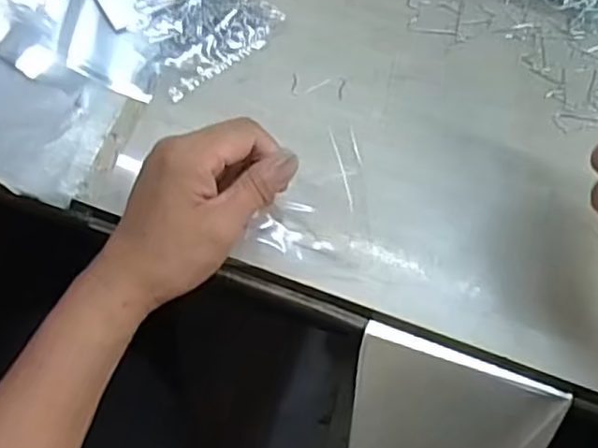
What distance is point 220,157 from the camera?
0.34m

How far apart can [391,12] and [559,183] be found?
15.8 centimetres

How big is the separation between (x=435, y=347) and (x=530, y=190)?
11.3cm

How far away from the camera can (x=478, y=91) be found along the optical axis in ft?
1.46

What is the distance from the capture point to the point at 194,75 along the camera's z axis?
42.0 cm

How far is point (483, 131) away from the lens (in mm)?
433

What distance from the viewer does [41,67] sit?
1.345 feet

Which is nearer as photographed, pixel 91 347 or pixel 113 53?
pixel 91 347

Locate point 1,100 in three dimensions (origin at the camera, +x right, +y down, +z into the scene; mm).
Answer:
(-186, -77, 403)

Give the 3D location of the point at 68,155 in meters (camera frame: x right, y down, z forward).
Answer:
(-0.141, -0.042, 0.399)

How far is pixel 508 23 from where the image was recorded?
18.32 inches

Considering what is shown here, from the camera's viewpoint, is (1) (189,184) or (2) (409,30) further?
(2) (409,30)

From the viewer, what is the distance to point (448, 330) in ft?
1.30

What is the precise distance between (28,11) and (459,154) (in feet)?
0.94

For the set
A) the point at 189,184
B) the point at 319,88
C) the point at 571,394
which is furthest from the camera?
the point at 319,88

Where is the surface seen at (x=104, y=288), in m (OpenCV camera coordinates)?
(-0.100, 0.033, 0.336)

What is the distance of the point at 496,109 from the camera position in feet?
1.44

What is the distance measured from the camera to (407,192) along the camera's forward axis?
416 mm

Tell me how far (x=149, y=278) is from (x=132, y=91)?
0.463 ft

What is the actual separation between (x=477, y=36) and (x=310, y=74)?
0.12 metres

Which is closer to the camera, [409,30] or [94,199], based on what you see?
[94,199]

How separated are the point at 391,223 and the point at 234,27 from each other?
0.16m

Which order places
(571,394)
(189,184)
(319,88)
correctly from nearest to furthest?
(189,184) → (571,394) → (319,88)
